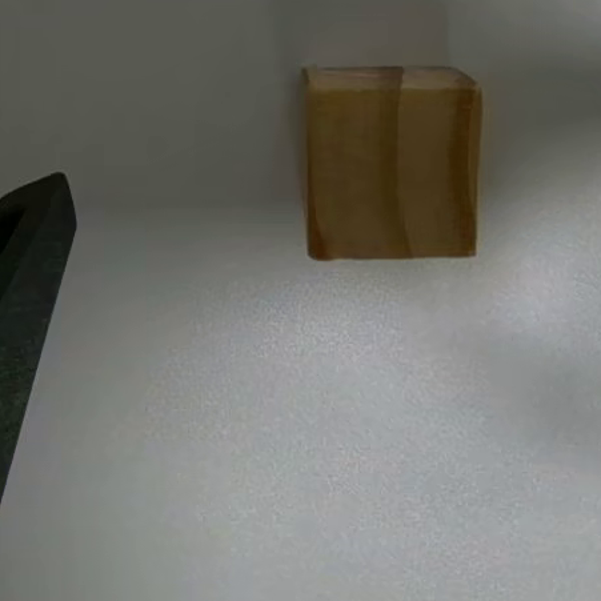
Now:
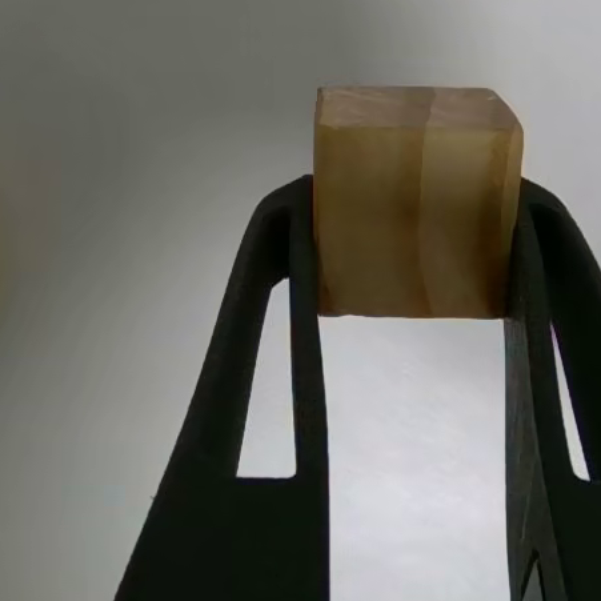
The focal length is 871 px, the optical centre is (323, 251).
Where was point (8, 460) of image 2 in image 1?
out of view
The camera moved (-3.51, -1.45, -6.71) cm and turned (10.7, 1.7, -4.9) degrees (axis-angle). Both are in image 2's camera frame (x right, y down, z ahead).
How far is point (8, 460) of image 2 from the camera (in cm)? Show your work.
Same point in image 1: out of view, so can't triangulate
Estimated depth ≈ 21.0 cm
